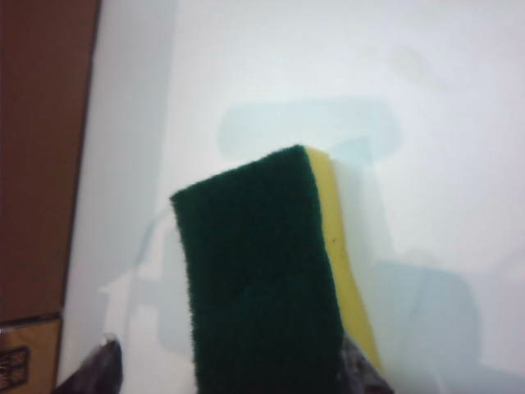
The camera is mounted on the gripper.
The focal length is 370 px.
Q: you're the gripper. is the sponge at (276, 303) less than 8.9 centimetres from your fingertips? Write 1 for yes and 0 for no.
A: 1
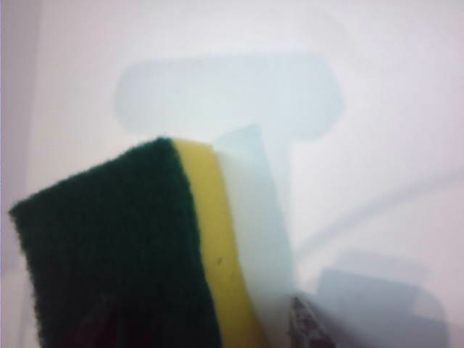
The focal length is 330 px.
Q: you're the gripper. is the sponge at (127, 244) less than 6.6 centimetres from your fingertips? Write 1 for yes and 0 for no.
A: 1
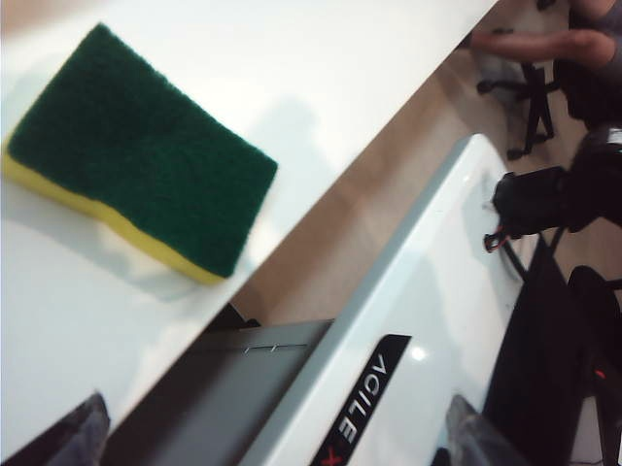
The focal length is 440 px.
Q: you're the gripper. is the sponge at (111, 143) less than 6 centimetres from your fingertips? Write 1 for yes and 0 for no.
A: 0
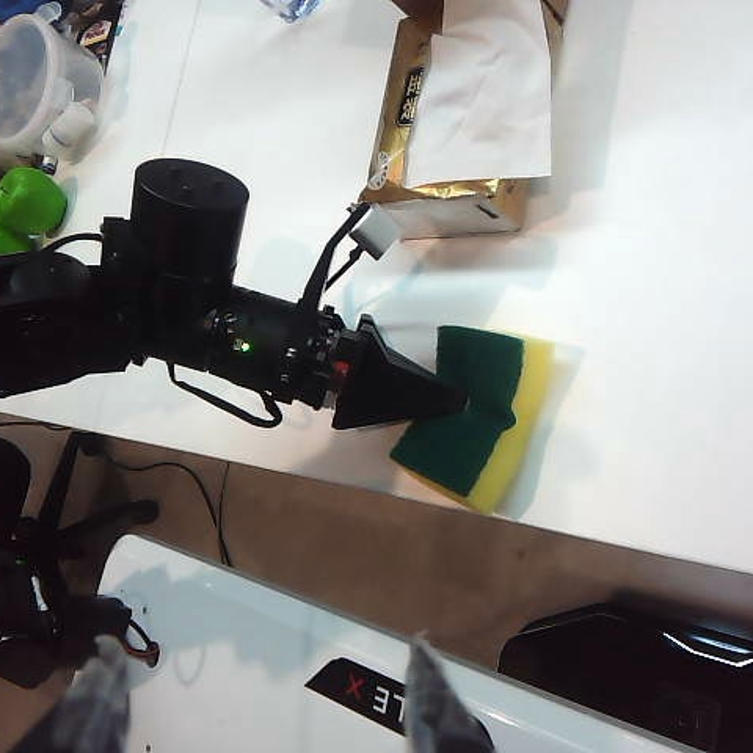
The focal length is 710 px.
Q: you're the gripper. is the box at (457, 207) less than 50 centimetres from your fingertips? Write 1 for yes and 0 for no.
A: 1
